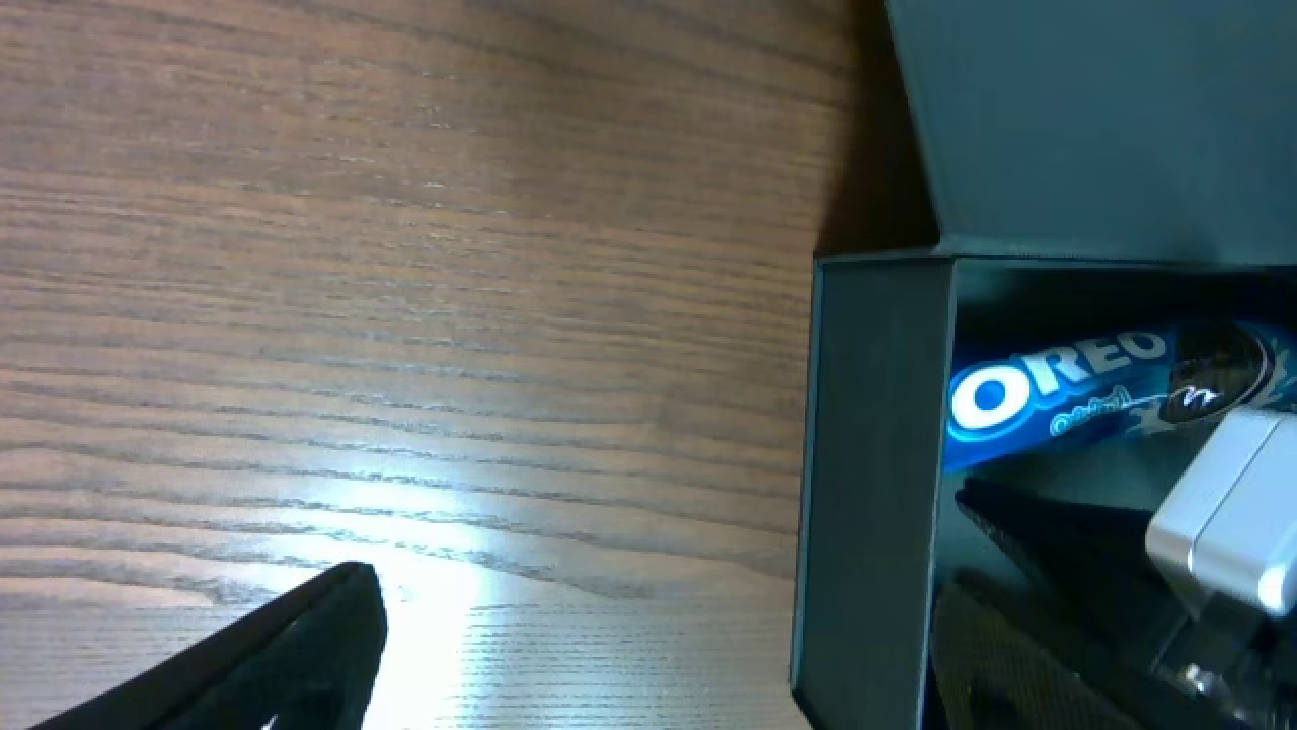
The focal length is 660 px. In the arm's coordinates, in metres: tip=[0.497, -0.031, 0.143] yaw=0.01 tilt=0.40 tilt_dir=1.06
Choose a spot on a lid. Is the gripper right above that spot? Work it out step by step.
Lid: pixel (1105, 110)
Where the gripper would land: (566, 411)
Offset right in the image ≈ 0.157 m
Offset up in the image ≈ 0.101 m
Image right, in the arm's axes = (cos(yaw), sin(yaw)) = (cos(0.01), sin(0.01)) = (1.000, 0.010)
Image up, in the arm's axes = (-sin(yaw), cos(yaw)) = (-0.010, 1.000)
Move = offset right × image right + offset up × image up = 0.157 × (1.000, 0.010) + 0.101 × (-0.010, 1.000) = (0.156, 0.103) m
Goal = tip + move = (0.497, -0.031) + (0.156, 0.103) = (0.653, 0.072) m
Distance to move = √(0.156² + 0.103²) = 0.187 m
Lined up (within 0.02 m)? 0.187 ≥ 0.02, so no
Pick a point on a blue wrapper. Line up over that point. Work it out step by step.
Blue wrapper: pixel (1141, 382)
Where the gripper would land: (566, 411)
Offset right in the image ≈ 0.198 m
Offset up in the image ≈ 0.015 m
Image right, in the arm's axes = (cos(yaw), sin(yaw)) = (cos(0.01), sin(0.01)) = (1.000, 0.010)
Image up, in the arm's axes = (-sin(yaw), cos(yaw)) = (-0.010, 1.000)
Move = offset right × image right + offset up × image up = 0.198 × (1.000, 0.010) + 0.015 × (-0.010, 1.000) = (0.198, 0.017) m
Goal = tip + move = (0.497, -0.031) + (0.198, 0.017) = (0.695, -0.014) m
Distance to move = √(0.198² + 0.017²) = 0.199 m
Lined up to begin with (within 0.02 m)? 0.199 ≥ 0.02, so no
